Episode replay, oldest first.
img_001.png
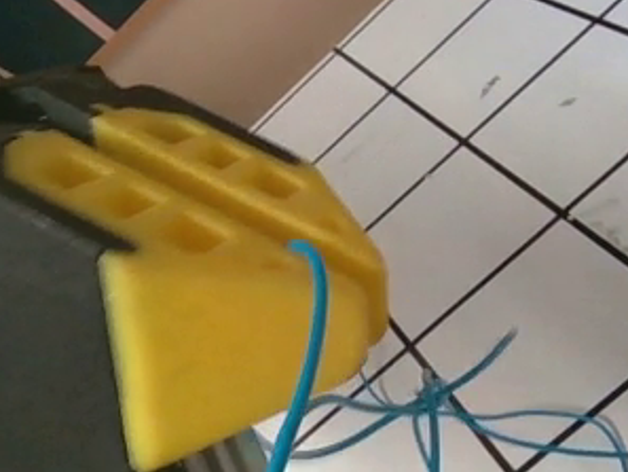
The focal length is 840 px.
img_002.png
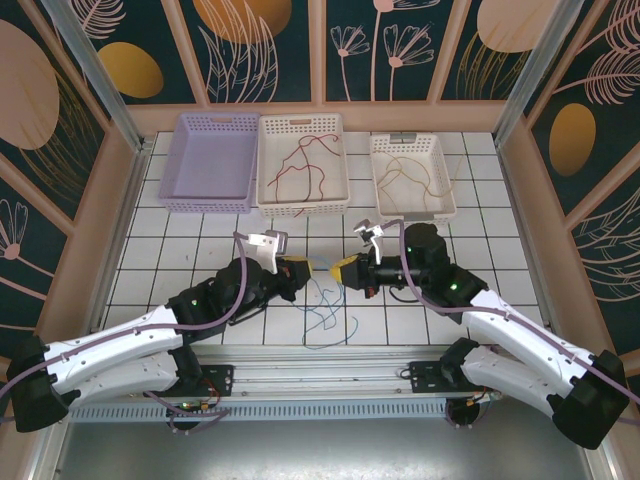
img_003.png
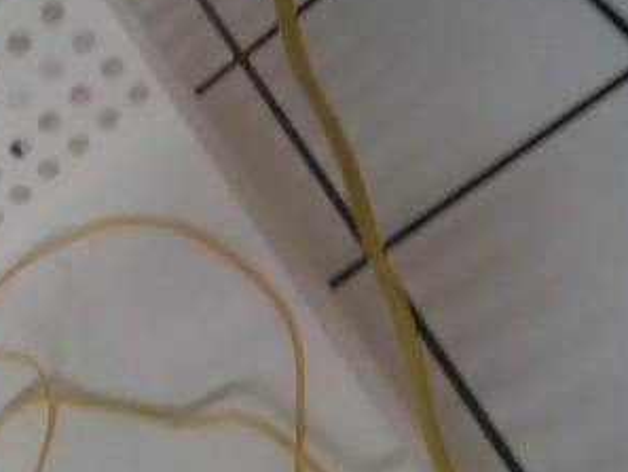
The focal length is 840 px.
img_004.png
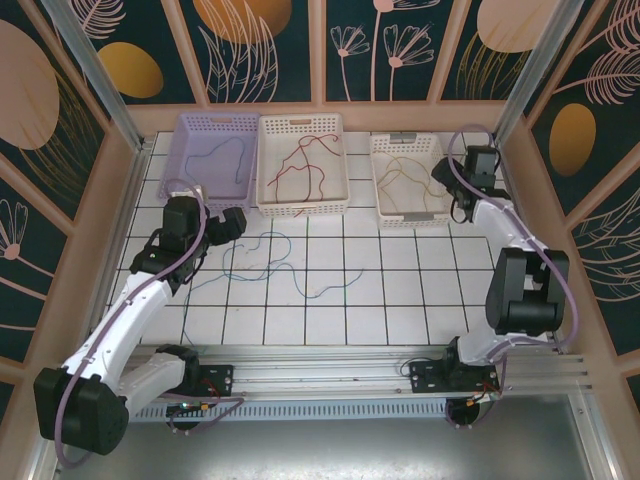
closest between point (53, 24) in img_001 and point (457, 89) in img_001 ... point (457, 89) in img_001
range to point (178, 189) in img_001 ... 14.2 cm
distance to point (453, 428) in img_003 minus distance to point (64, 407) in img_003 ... -5.1 cm
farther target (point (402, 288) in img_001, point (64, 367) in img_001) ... point (402, 288) in img_001
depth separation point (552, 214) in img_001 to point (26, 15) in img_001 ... 22.5 cm
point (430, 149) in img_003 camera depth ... 27.5 cm
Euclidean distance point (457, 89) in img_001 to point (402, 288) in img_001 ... 15.1 cm
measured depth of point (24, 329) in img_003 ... 30.6 cm
